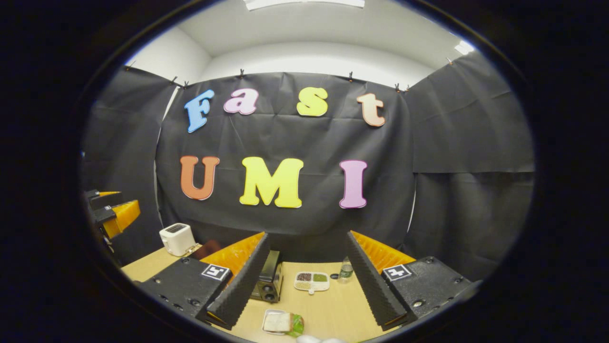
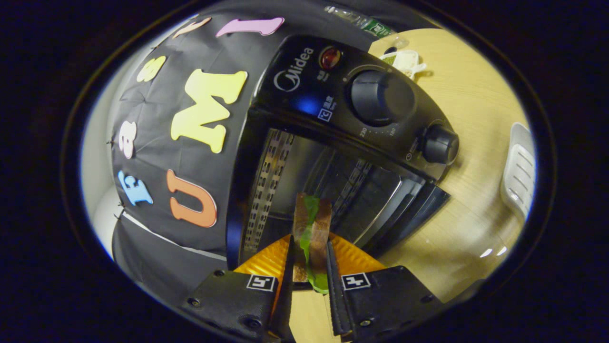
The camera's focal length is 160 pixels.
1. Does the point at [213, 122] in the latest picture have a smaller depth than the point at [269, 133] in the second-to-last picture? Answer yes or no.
Yes
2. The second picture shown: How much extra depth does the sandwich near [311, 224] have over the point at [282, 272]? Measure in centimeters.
4.7 cm
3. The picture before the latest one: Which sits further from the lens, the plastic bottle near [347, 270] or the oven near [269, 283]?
The plastic bottle
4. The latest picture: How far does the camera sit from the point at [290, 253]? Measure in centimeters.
10.1 cm
